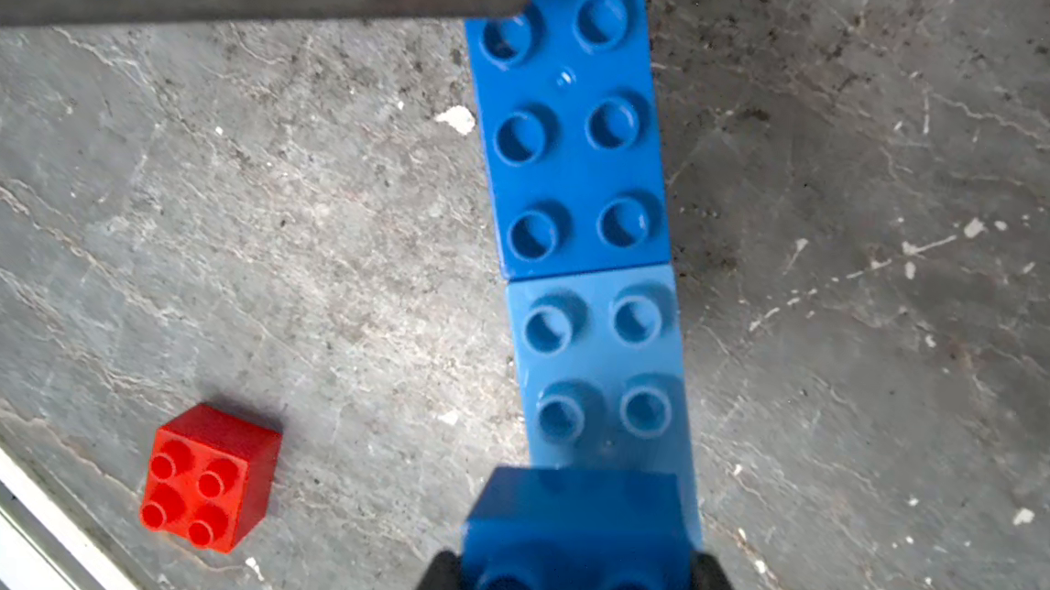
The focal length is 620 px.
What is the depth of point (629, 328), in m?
0.112
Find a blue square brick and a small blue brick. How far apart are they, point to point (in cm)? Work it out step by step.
Blue square brick: at (595, 325), depth ≈ 11.2 cm
Small blue brick: at (558, 61), depth ≈ 10.4 cm
Gap across the image ≈ 4.3 cm
Depth gap = 11.2 − 10.4 = 0.8 cm
Straight-line distance = √(gap across the image² + depth gap²) = √(4.3² + 0.8²) = 4.4 cm
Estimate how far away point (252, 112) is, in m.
0.196
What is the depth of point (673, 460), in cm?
11.5
